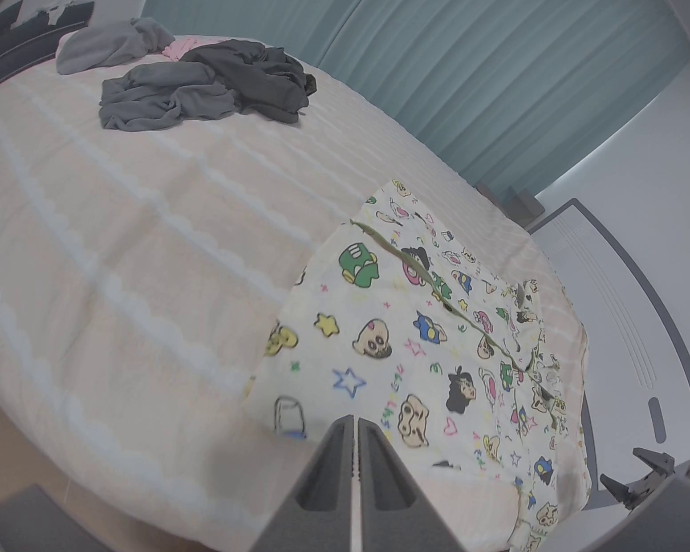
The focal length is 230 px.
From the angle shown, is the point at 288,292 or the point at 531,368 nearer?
the point at 288,292

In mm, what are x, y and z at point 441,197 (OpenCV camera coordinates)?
(277, -234, 630)

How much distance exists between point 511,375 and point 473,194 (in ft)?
3.230

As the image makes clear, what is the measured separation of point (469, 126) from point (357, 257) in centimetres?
157.4

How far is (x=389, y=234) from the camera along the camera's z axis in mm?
300

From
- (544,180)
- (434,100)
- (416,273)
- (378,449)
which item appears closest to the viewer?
(378,449)

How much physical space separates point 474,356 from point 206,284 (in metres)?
0.324

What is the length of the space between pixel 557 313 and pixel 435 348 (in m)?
0.574

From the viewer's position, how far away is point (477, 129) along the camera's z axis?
4.014 ft

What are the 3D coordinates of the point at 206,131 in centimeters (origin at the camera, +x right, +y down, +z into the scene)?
(-18.3, -19.5, 25.7)

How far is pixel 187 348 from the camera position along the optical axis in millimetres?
126

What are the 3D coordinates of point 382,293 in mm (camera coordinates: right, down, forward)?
(39, 18, 241)

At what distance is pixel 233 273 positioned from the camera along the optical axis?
17.4 cm

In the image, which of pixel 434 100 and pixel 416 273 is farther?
pixel 434 100

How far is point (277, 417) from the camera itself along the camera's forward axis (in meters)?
0.122

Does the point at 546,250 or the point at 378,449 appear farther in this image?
the point at 546,250

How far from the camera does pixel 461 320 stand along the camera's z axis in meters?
0.309

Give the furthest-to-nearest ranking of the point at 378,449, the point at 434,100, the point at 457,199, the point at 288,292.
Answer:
the point at 434,100 > the point at 457,199 > the point at 288,292 > the point at 378,449

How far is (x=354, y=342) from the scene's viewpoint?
18.8 cm

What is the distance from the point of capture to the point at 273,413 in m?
0.122

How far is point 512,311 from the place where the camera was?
1.446ft

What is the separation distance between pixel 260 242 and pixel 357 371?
0.142m

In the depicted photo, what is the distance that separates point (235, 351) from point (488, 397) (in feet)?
0.973
